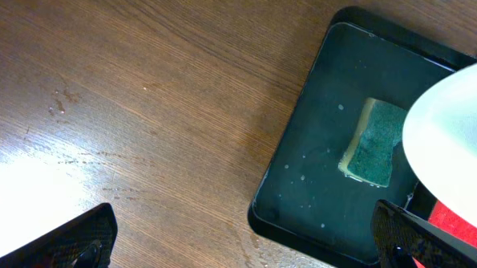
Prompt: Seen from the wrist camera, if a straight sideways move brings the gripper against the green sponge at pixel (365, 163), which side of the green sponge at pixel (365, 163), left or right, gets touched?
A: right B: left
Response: B

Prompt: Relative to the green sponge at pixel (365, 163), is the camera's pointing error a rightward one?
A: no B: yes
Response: A

